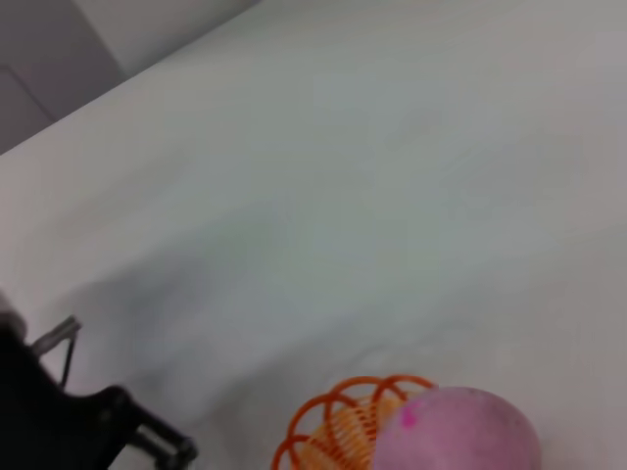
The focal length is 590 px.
Q: Which is at a greater distance from the camera, the surface at 435,243 or the basket at 338,422? Tell me briefly.
A: the surface at 435,243
Q: Can you see whether the surface at 80,47 or the surface at 330,49 is farther from the camera? Answer in a sentence.
A: The surface at 80,47 sits farther back.
Q: Is the camera more than 100 cm away from the surface at 238,148?
A: No.
Q: Could you estimate how far the surface at 253,330 is from the camera? Answer in a sentence.
A: It's 39.5 cm away.
Q: distance from the surface at 238,148 to the basket at 338,422? Tell me briefly.
A: Around 29.0 cm.
Q: distance from camera to the surface at 612,159? Tell me briefly.
A: Around 38.7 cm.
